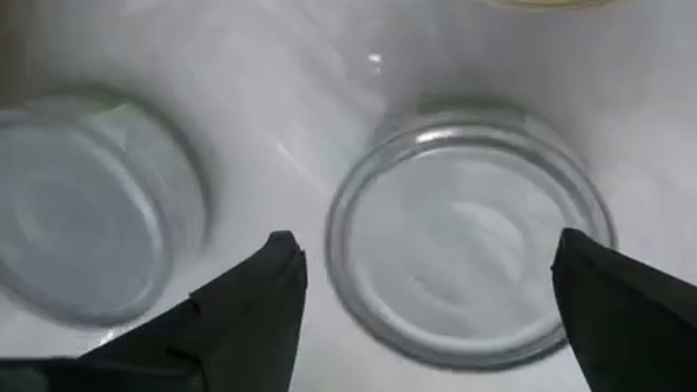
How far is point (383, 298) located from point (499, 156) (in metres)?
0.06

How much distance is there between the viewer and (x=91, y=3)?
167 millimetres

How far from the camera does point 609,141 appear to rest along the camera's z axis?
154mm

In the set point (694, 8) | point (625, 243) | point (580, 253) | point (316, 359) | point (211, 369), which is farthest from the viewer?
point (316, 359)

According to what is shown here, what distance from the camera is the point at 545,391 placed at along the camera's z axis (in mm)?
203

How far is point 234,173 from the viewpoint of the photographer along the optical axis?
0.18 m

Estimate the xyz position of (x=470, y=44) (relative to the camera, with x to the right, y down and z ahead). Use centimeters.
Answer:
(3.7, -4.6, 14.9)

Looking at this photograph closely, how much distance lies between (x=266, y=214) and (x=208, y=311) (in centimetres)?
11.8

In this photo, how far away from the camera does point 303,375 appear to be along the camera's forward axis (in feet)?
0.73

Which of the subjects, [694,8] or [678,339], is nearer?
[678,339]

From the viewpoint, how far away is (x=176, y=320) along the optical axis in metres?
0.07

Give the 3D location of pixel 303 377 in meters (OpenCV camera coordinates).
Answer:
(-0.019, 0.078, 0.224)

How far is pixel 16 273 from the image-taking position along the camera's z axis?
178 mm

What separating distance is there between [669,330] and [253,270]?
0.06 meters

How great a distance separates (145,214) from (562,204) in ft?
0.43

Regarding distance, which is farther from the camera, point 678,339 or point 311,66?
point 311,66

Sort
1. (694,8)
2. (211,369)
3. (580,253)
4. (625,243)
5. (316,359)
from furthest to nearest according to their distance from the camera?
(316,359) → (625,243) → (694,8) → (580,253) → (211,369)

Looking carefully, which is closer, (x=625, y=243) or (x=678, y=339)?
(x=678, y=339)

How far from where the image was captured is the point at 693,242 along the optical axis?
0.16 metres

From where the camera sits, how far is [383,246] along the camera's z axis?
0.569ft

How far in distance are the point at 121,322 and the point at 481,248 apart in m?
0.13

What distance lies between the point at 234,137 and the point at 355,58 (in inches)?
2.02

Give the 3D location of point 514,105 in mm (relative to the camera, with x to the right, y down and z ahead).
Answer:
(52, -28, 155)
